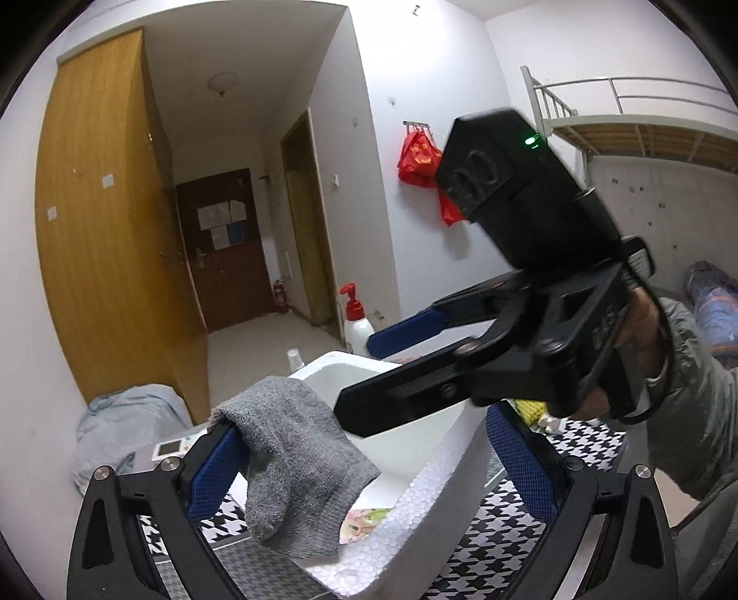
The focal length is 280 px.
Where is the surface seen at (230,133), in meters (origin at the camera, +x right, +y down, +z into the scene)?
(-1.861, -2.487, 2.817)

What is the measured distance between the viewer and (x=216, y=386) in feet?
6.845

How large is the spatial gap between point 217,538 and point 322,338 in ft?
8.320

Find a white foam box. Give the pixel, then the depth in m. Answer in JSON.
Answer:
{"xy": [428, 498], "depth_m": 0.120}

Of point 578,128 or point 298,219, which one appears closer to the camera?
point 578,128

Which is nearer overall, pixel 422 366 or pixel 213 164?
pixel 422 366

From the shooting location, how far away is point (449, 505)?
5.49 inches

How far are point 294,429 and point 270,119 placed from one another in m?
3.578

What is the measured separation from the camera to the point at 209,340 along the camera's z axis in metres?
3.161

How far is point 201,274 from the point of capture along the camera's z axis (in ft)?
10.522

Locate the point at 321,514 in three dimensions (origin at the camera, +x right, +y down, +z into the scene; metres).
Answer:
(-0.021, 0.079, 0.097)

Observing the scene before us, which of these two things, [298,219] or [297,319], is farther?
[297,319]

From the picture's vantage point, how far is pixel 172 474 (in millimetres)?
60

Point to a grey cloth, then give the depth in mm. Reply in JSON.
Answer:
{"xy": [295, 461], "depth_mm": 101}

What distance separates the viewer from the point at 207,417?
154.0cm

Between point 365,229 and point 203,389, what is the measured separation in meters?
1.610

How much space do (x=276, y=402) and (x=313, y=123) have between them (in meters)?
2.309

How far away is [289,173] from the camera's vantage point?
248.2 centimetres

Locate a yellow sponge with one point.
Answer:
[530, 408]

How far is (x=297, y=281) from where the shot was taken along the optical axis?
3.137m
